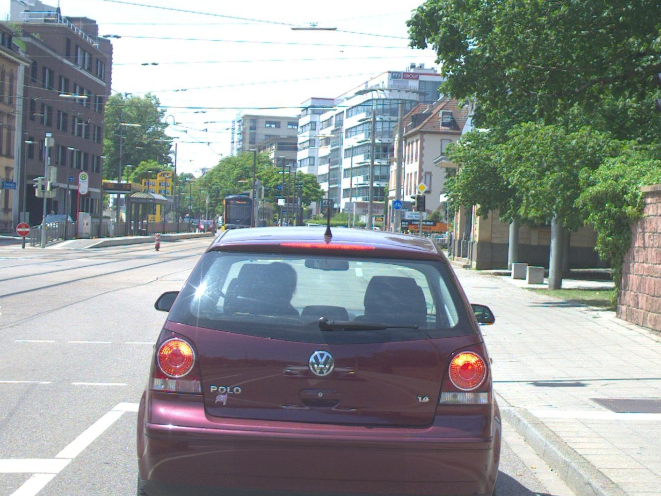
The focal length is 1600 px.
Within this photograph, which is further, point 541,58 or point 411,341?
point 541,58

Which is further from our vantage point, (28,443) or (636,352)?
(636,352)

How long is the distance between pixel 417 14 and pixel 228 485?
2399 centimetres

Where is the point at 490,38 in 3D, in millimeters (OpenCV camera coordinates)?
(2754, -3592, 27627)

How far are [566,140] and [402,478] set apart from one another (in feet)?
113

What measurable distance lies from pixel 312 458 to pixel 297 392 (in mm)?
282

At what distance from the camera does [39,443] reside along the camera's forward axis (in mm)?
10385

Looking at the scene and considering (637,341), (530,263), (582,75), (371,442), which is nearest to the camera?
(371,442)

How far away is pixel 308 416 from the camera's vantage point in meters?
6.75

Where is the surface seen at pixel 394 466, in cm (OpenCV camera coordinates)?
(26, 90, 664)

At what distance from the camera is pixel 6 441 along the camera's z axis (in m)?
10.5

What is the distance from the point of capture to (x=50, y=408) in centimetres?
1229

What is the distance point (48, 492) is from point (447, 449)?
2846mm

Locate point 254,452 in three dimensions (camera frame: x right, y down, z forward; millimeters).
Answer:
(-316, 841, 6647)

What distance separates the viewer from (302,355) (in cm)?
678

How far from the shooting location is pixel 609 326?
23.2 m

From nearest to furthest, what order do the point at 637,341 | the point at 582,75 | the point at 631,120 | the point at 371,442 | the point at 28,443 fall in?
the point at 371,442 < the point at 28,443 < the point at 637,341 < the point at 582,75 < the point at 631,120

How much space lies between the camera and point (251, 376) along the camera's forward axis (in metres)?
6.75

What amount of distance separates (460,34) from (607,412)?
57.3 ft

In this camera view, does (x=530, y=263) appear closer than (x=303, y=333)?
No

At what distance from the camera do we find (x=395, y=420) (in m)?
6.71

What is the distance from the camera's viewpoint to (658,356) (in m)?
18.9

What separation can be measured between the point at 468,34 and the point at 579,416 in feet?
59.4
